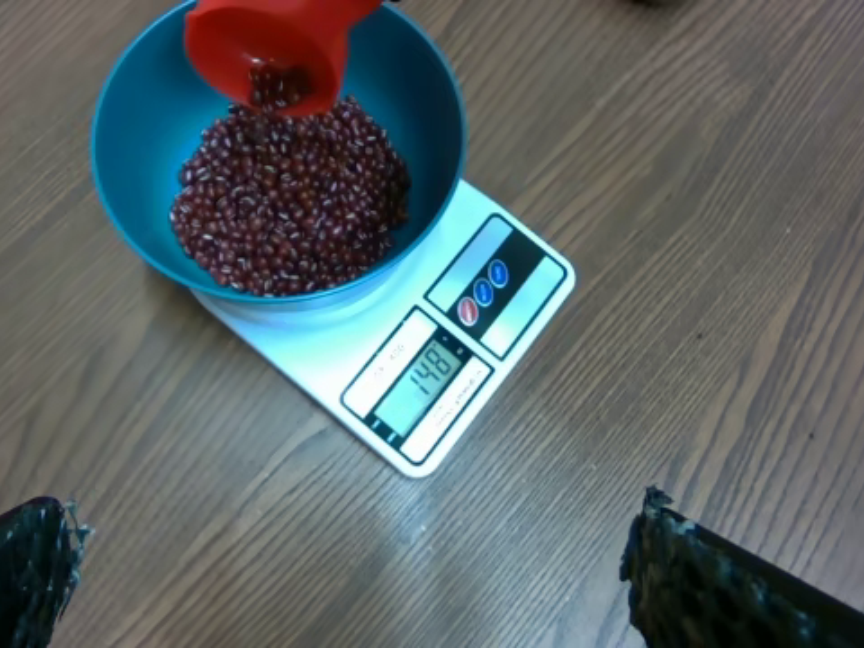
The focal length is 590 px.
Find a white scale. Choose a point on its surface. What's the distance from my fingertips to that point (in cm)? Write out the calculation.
Where the fingertips would meet: at (352, 533), depth: about 9.5 cm
White scale: at (404, 350), depth: about 31.3 cm
Ahead = object depth - fingertip depth = 31.3 - 9.5 = 21.8 cm
Right of the fingertips: about 2.6 cm
Down from the fingertips: about -2.1 cm
Straight-line distance = sqrt(ahead^2 + right^2 + down^2) = sqrt(21.8^2 + 2.6^2 + (-2.1)^2) = 22.1 cm
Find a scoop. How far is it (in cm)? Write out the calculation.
Position in the image: (243, 33)
Opposite edges: (188, 58), (346, 58)
Apparent span = 346 - 188 = 158 px
Actual span: about 6.5 cm
Depth = focal length * actual span / apparent span = 590 * 6.5 / 158 = 24.3 cm
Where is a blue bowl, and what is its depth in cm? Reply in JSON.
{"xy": [161, 105], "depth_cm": 29.7}
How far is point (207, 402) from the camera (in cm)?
32.6
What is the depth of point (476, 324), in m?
0.319
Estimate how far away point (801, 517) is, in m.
0.307
